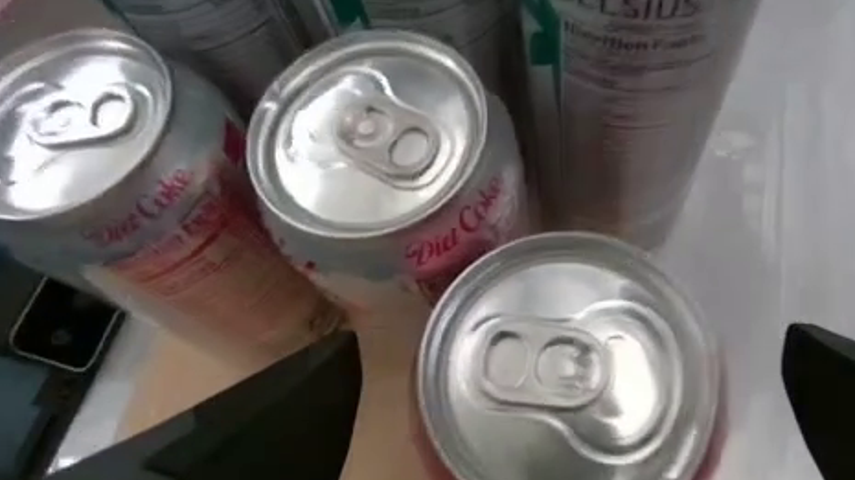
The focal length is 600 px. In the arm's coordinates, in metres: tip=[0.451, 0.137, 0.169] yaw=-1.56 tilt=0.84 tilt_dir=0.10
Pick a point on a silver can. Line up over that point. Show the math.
Silver can: pixel (92, 148)
Going straight down, the gripper lands at: (568, 367)
Offset right in the image ~ -0.105 m
Offset up in the image ~ 0.052 m
Image right, in the arm's axes = (cos(yaw), sin(yaw)) = (cos(-1.56), sin(-1.56)) = (0.011, -1.000)
Image up, in the arm's axes = (-sin(yaw), cos(yaw)) = (1.000, 0.011)
Move = offset right * image right + offset up * image up = -0.105 * (0.011, -1.000) + 0.052 * (1.000, 0.011) = (0.051, 0.106) m
Goal = tip + move = (0.451, 0.137) + (0.051, 0.106) = (0.502, 0.243) m
Distance to move = sqrt(0.051**2 + 0.106**2) = 0.118 m
Lined up already (within 0.02 m)? 0.118 >= 0.02, so no
